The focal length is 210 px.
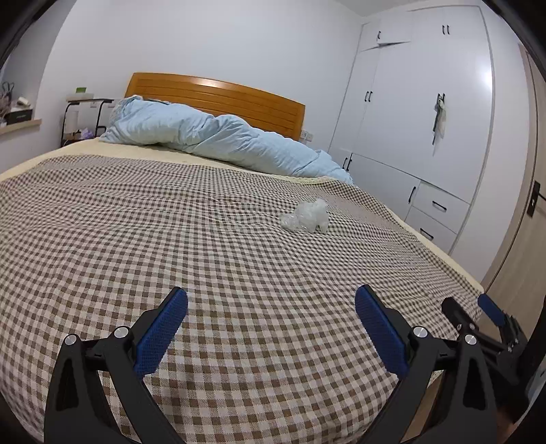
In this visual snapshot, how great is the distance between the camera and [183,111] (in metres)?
0.929

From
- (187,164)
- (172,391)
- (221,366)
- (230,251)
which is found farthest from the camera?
(187,164)

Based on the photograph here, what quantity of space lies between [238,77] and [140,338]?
2.156 metres

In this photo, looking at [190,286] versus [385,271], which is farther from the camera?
[385,271]

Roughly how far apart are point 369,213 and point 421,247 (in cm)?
25.3

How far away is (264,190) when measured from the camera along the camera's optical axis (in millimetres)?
622

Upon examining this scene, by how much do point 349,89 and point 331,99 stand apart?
0.888 ft

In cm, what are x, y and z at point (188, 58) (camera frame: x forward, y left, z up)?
(136.3, 76.0, 159.1)

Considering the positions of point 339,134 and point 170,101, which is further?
point 339,134

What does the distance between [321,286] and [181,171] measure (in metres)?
0.548

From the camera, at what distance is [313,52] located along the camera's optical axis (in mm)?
1632

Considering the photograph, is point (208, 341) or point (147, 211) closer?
point (208, 341)

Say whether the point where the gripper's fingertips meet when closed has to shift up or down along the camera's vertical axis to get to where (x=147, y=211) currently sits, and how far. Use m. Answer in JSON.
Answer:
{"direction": "up", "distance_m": 0.066}

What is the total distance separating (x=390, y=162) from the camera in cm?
141.5

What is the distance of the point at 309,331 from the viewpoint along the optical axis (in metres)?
0.189

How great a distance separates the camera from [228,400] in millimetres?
111

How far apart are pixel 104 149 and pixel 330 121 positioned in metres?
2.163

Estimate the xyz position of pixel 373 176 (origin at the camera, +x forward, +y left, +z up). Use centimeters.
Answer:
(159.8, -88.4, 45.2)

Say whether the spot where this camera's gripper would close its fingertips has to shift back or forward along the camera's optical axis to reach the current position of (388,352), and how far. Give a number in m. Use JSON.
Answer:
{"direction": "back", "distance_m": 0.064}

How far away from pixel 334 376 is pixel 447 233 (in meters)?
1.321

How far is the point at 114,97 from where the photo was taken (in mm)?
1246

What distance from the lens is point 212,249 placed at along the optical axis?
0.273 metres

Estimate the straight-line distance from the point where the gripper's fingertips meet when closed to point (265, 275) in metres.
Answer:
0.131

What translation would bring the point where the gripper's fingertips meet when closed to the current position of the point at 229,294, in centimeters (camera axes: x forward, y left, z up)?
(7.5, 4.2, -3.2)

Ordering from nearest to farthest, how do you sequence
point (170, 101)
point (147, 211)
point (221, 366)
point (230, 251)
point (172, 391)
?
point (172, 391) < point (221, 366) < point (230, 251) < point (147, 211) < point (170, 101)

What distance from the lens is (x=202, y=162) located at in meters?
0.836

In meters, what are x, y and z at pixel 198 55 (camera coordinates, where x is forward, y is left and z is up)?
(1.375, 0.674, 1.632)
